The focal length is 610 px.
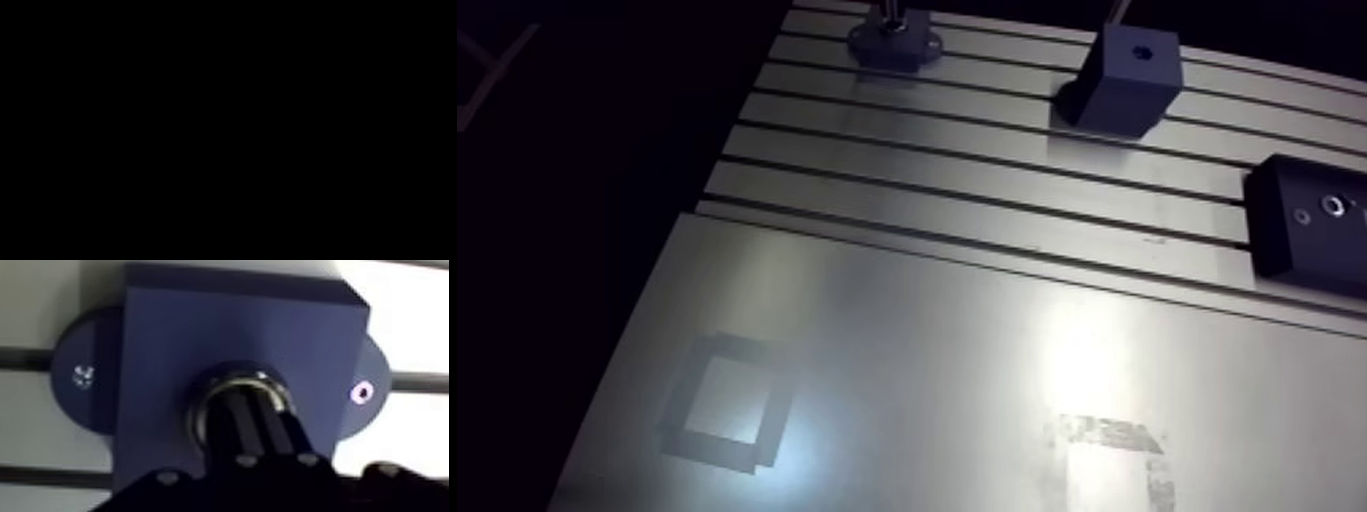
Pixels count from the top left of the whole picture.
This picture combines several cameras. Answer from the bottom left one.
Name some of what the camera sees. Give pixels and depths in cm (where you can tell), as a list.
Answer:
- blue-grey flanged housing block (242, 322): 17.8 cm
- silvery ring bearing (245, 392)

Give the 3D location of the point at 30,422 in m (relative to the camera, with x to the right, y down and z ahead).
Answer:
(-0.069, 0.013, 0.211)

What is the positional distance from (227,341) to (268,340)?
1.3 cm

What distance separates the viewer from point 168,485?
0.420 feet

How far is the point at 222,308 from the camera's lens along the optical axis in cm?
17.6

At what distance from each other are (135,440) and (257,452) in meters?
0.06

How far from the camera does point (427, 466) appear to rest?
0.821 ft

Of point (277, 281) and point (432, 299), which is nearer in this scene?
point (277, 281)

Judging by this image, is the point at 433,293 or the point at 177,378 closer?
the point at 177,378

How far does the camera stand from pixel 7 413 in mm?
208

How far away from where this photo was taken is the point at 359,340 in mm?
187

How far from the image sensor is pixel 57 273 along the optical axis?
0.19m

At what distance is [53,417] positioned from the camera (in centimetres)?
21.2

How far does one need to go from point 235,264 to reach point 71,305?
0.180ft

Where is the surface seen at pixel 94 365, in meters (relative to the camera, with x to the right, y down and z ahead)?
(-0.042, -0.007, 0.193)

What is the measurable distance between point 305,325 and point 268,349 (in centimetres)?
1.3

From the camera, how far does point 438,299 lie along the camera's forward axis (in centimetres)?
21.3
